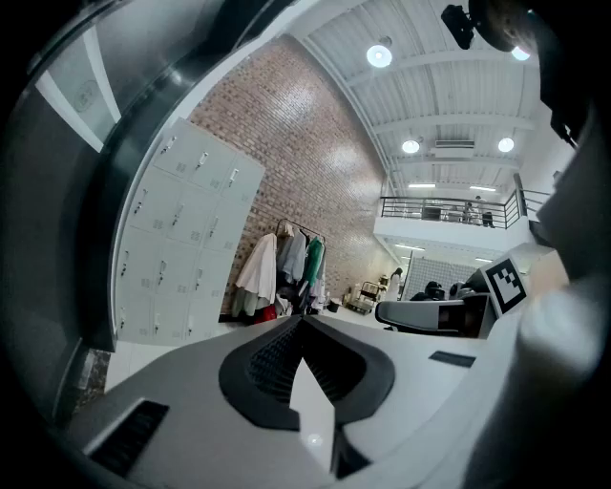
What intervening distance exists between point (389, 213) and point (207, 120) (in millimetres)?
5902

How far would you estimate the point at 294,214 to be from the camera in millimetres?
2207

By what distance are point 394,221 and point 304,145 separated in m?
4.20

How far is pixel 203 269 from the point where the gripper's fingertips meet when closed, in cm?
124.9

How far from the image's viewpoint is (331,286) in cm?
336.6

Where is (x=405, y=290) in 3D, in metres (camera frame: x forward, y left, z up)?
(3.141, -2.622, -1.281)

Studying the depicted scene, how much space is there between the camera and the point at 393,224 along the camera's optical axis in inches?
181.68

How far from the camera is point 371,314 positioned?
151.20 inches

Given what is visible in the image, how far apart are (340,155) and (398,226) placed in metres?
3.29

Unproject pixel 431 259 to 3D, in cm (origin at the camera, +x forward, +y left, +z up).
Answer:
(305.7, -337.8, -48.3)

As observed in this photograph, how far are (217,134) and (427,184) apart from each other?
7.36m

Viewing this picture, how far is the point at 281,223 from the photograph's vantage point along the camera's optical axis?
1830mm

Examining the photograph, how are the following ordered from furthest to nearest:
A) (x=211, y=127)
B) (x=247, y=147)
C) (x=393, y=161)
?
1. (x=393, y=161)
2. (x=247, y=147)
3. (x=211, y=127)

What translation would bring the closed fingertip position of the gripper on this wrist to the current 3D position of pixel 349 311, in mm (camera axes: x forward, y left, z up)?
(3463, -1259, -1869)

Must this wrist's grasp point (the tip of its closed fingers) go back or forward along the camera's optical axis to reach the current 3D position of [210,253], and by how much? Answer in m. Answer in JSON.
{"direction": "forward", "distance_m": 0.952}

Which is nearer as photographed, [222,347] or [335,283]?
[222,347]

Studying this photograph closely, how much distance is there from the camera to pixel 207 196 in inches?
38.77

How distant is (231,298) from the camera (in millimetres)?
1648

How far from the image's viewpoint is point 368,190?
4.27 metres

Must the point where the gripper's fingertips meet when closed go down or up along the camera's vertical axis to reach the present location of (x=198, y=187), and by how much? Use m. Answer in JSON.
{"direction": "up", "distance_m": 0.461}

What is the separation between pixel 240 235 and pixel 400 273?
483.0 cm

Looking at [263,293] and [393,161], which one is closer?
[263,293]

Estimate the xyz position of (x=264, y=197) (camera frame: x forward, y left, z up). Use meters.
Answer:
(1.808, 0.499, 0.575)

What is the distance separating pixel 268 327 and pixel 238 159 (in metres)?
1.39

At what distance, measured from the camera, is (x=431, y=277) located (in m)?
2.93

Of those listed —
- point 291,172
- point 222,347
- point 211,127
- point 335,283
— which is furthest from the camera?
point 335,283

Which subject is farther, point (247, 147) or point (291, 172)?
point (291, 172)
